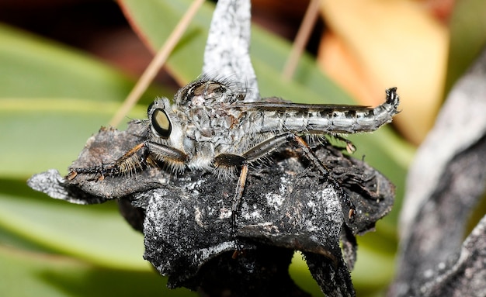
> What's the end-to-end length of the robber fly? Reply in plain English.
I'd guess 2.4 cm.
